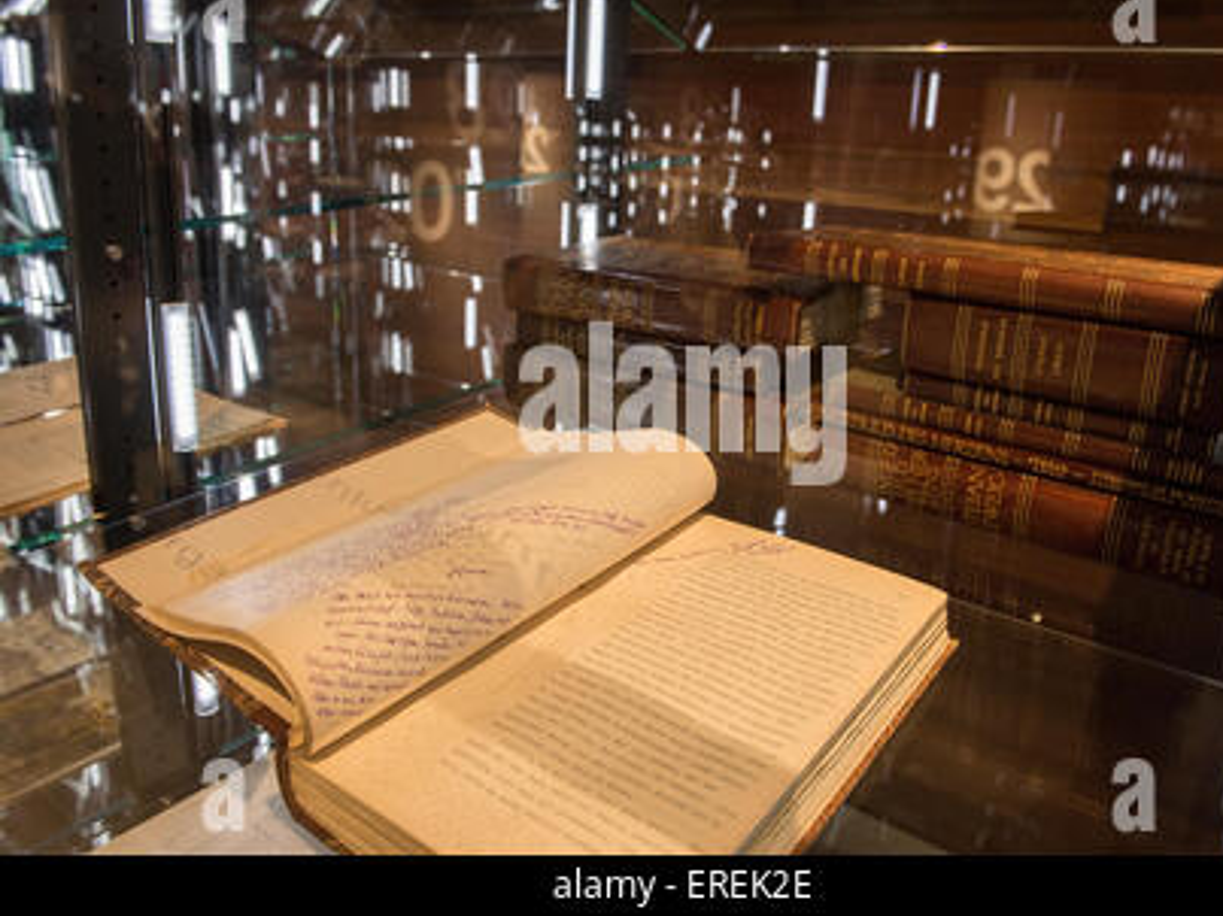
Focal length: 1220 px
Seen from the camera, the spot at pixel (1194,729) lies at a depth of 16.4 in.
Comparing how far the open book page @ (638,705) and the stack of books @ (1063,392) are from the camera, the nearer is the open book page.
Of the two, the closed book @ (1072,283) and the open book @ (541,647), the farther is the closed book.
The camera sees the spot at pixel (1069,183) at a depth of 28.4 in.
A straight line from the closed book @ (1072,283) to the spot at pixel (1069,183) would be 10.3 in long.
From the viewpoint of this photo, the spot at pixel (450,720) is 14.4 in away.
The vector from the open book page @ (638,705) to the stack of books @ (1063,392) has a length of 9.1 in.
